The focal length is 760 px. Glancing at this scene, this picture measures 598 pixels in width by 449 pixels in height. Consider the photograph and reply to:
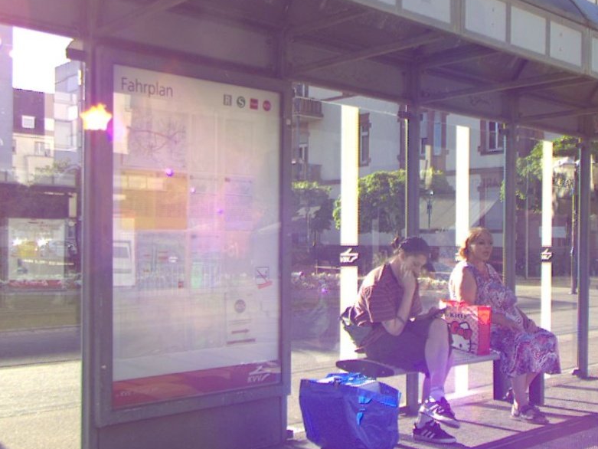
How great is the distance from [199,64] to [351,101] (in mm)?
1384

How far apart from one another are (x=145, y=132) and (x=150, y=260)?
0.65 meters

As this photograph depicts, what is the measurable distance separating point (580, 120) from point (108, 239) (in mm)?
5160

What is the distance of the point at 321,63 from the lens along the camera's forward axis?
4.91 meters

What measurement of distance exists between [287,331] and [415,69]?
2187 mm

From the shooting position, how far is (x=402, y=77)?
5.64 meters

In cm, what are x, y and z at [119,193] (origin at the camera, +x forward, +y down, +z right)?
(393, -15, -94)

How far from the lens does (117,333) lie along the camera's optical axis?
154 inches

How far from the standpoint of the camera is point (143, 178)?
159 inches

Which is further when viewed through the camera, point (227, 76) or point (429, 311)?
point (429, 311)

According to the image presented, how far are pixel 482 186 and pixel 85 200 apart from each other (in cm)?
3596

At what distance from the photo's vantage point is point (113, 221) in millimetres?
3835

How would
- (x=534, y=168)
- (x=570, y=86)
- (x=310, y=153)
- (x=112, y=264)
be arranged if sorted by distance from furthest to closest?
(x=310, y=153)
(x=534, y=168)
(x=570, y=86)
(x=112, y=264)

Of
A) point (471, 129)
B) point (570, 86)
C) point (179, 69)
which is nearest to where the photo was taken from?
point (179, 69)

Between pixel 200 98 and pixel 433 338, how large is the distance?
193 cm

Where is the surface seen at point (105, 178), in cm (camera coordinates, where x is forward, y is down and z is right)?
(382, -23, -98)

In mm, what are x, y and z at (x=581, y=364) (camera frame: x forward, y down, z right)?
(7321, 1284, 2688)

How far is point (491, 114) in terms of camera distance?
6.30 meters

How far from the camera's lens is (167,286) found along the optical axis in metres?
4.18

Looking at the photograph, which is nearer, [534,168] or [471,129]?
[471,129]

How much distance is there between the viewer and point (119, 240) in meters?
3.91

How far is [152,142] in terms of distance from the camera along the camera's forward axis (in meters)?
4.05

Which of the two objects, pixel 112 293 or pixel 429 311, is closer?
pixel 112 293
